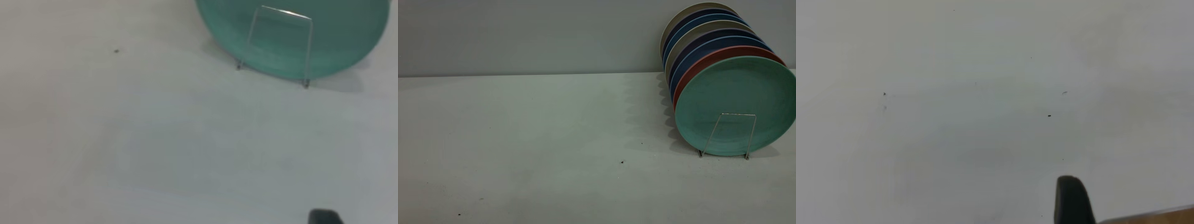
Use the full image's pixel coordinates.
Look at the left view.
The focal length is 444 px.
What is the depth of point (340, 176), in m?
0.472
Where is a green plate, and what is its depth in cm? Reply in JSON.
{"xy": [292, 10], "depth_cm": 49.7}
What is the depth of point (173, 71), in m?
0.536
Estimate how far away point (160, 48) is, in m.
0.553
